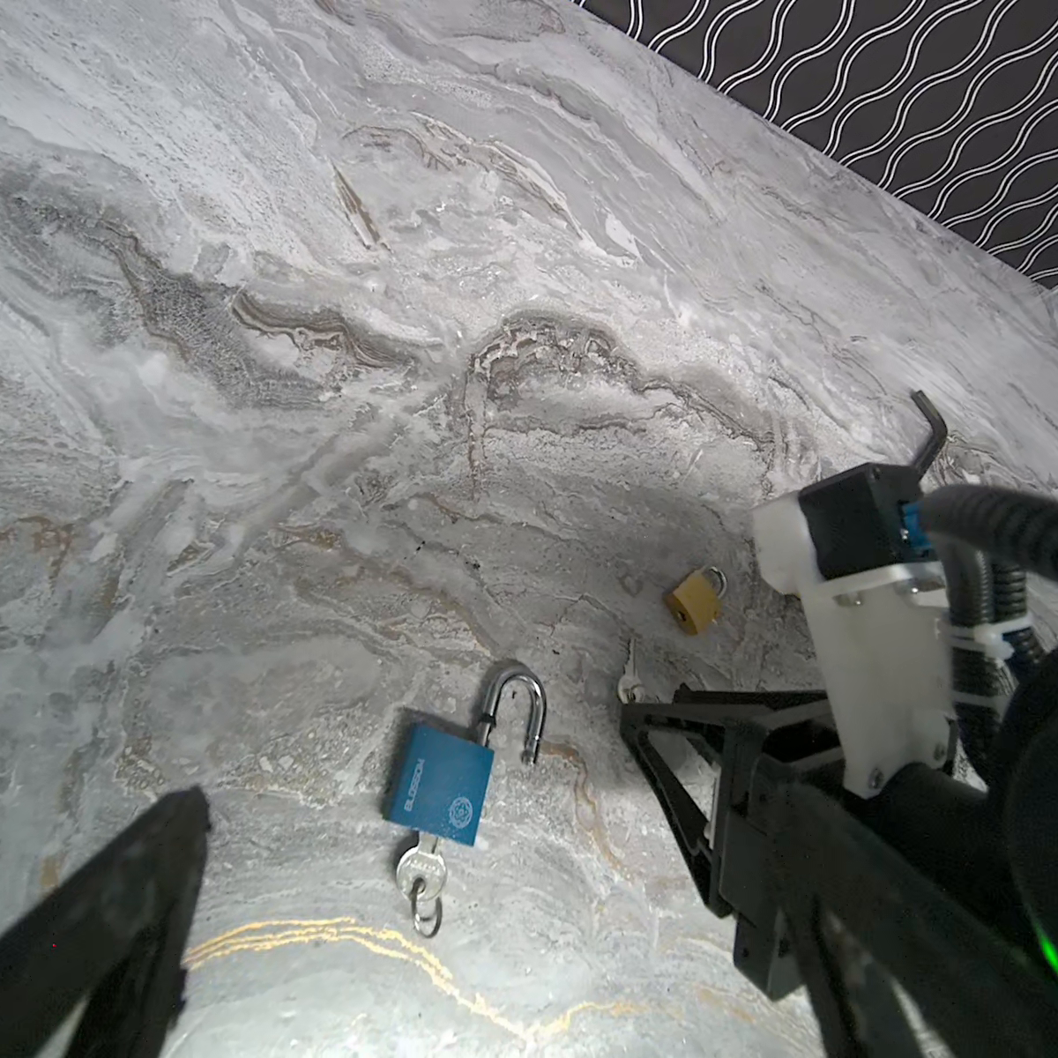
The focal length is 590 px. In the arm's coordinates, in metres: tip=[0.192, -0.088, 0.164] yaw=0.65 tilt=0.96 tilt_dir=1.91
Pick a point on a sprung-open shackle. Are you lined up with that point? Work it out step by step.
Sprung-open shackle: at (517, 674)
Where the gripper would land if lowered vertically: (323, 810)
Error right in the picture ≈ 0.082 m
Error up in the picture ≈ 0.051 m
Picture right, in the arm's axes = (cos(yaw), sin(yaw)) = (cos(0.65), sin(0.65)) = (0.796, 0.605)
Picture up, in the arm's axes = (-sin(yaw), cos(yaw)) = (-0.605, 0.796)
Move = error right · picture right + error up · picture up = 0.082 · (0.796, 0.605) + 0.051 · (-0.605, 0.796) = (0.034, 0.090) m
Goal = tip + move = (0.192, -0.088) + (0.034, 0.090) = (0.226, 0.002) m
Distance to move = √(0.034² + 0.090²) = 0.096 m
Lined up (within 0.02 m)? 0.096 ≥ 0.02, so no
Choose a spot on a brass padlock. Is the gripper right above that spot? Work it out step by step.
Brass padlock: at (693, 600)
Where the gripper would land if lowered vertically: (323, 810)
Error right in the picture ≈ 0.183 m
Error up in the picture ≈ 0.091 m
Picture right, in the arm's axes = (cos(yaw), sin(yaw)) = (cos(0.65), sin(0.65)) = (0.796, 0.605)
Picture up, in the arm's axes = (-sin(yaw), cos(yaw)) = (-0.605, 0.796)
Move = error right · picture right + error up · picture up = 0.183 · (0.796, 0.605) + 0.091 · (-0.605, 0.796) = (0.091, 0.183) m
Goal = tip + move = (0.192, -0.088) + (0.091, 0.183) = (0.283, 0.095) m
Distance to move = √(0.091² + 0.183²) = 0.204 m
Lined up (within 0.02 m)? 0.204 ≥ 0.02, so no
